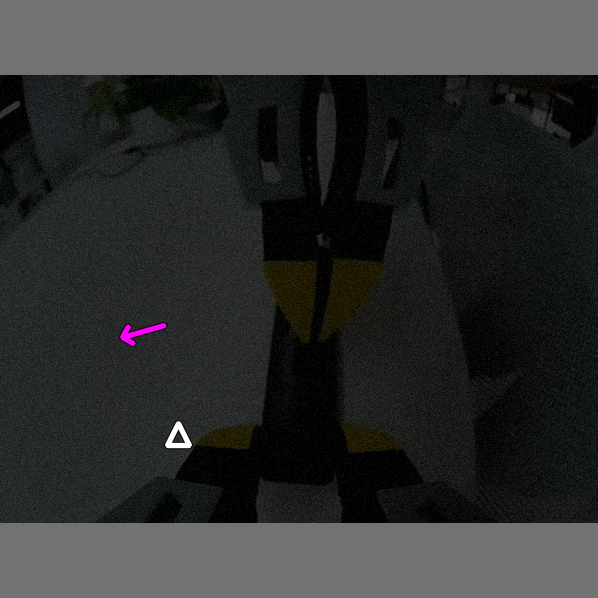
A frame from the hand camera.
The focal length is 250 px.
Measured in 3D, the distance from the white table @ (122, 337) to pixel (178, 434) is 9.7 centimetres.
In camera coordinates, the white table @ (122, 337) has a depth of 16.9 centimetres.
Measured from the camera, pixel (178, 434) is 12.6 centimetres away.
